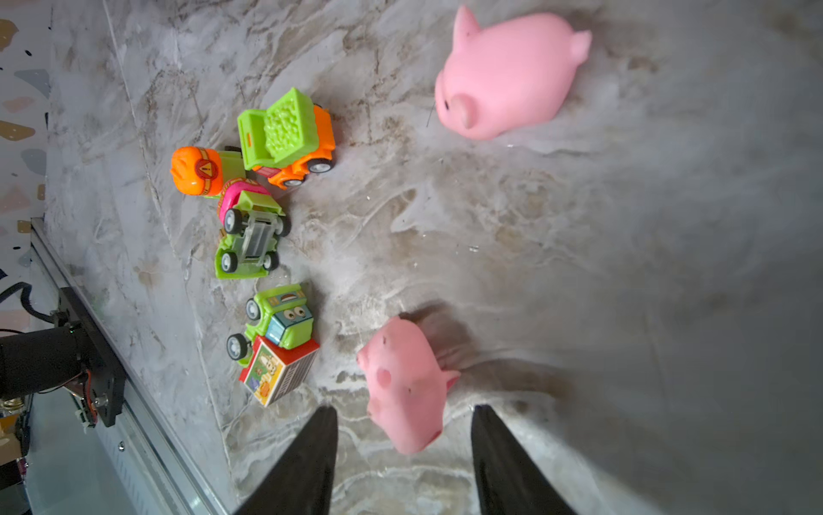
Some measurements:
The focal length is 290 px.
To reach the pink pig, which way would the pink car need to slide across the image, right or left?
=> right
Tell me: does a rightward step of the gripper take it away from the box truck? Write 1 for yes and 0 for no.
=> 1
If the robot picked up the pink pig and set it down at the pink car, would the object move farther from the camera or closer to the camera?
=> farther
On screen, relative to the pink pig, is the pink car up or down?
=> up
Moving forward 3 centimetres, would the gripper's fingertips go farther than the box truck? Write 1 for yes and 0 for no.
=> 0
